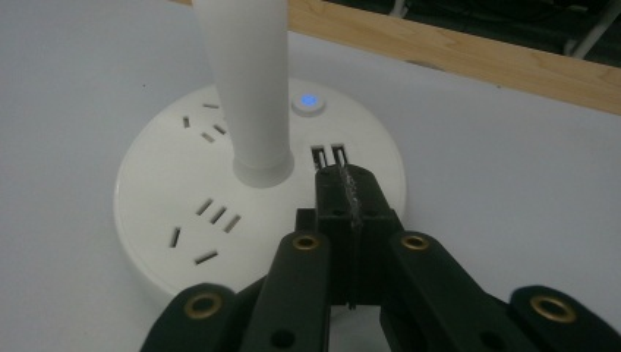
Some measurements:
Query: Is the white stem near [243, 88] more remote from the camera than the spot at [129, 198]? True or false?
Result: False
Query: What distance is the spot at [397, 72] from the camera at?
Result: Roughly 21.8 centimeters from the viewpoint.
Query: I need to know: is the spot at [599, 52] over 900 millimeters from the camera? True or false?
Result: True
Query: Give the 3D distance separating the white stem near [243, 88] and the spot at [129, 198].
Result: Around 6.6 centimeters.
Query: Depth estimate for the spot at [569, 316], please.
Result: The spot at [569, 316] sits about 5.2 centimeters away.
